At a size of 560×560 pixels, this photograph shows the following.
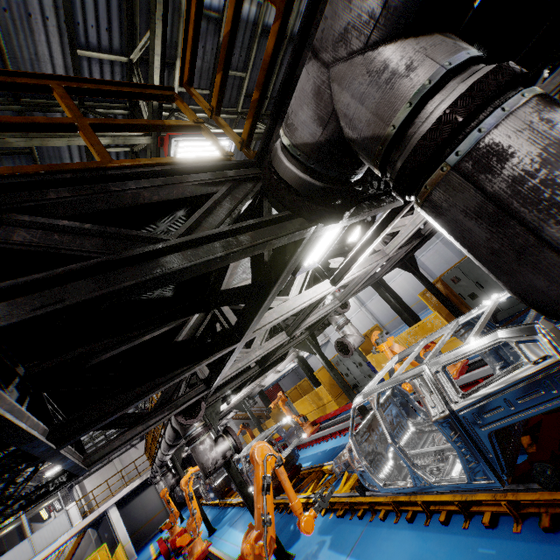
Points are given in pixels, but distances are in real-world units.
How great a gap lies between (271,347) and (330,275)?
215cm

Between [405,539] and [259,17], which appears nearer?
[405,539]

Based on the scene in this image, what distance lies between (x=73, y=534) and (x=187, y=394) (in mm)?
24956

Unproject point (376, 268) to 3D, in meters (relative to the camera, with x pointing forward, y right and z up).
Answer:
(6.38, 2.20, 0.27)

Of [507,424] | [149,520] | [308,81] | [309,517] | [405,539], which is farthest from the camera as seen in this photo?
[149,520]

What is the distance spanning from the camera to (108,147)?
6.41 meters

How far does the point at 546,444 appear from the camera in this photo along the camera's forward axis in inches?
124

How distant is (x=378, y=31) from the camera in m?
0.96

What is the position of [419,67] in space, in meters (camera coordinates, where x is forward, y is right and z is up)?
(0.93, 0.46, 0.70)

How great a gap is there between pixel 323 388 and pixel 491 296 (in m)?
9.29

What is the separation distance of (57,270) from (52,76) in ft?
6.55

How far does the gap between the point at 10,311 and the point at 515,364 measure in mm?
3540

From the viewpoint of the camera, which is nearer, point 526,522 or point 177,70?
point 526,522

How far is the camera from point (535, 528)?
2.90 m

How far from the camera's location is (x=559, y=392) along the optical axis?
7.50 ft

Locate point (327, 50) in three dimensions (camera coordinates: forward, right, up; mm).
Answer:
(1076, 183, 883)

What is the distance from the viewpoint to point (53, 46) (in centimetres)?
467

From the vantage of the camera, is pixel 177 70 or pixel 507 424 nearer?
pixel 507 424

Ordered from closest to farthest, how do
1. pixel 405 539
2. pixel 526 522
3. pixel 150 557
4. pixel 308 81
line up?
pixel 308 81 → pixel 526 522 → pixel 405 539 → pixel 150 557

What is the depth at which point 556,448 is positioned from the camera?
3.02 metres

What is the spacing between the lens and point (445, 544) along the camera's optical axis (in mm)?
3465

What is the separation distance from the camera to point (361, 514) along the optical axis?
5152mm

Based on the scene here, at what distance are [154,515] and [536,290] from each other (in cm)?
3295
